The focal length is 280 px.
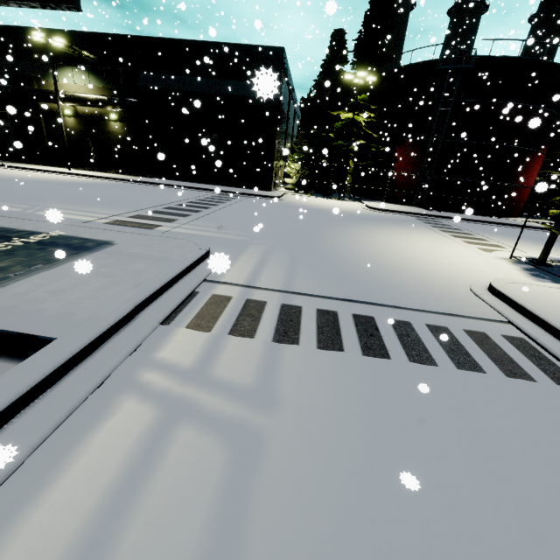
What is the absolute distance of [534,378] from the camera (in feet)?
13.7

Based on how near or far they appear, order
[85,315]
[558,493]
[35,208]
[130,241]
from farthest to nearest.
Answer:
[35,208], [130,241], [85,315], [558,493]

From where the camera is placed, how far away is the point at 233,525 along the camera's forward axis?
2.09 metres

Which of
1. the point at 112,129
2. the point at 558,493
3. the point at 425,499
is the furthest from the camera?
the point at 112,129

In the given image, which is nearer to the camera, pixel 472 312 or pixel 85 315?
pixel 85 315

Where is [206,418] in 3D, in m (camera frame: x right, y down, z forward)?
(-0.77, 1.44, 2.92)

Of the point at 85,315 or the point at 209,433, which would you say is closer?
the point at 209,433

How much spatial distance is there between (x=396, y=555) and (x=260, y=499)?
3.45 feet

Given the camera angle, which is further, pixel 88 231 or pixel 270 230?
pixel 270 230

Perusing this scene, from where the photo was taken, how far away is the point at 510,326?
5676mm

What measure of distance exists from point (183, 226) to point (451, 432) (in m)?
10.3

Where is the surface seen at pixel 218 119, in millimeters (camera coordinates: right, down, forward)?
(-5415, -14094, 24578)

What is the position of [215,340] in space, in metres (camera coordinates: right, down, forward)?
(-0.96, 0.90, 4.16)

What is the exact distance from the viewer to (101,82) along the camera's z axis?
24.7 metres

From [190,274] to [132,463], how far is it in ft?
14.0

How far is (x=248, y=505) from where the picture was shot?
7.28 ft

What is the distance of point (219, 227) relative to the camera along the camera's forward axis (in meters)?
11.2

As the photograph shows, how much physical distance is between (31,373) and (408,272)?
8.38 meters

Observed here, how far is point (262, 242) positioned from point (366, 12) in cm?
2688

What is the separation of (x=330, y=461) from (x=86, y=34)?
34.3 metres

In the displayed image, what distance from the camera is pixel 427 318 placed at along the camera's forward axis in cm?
566

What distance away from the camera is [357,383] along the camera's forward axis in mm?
3625

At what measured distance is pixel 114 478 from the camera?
2.30 m
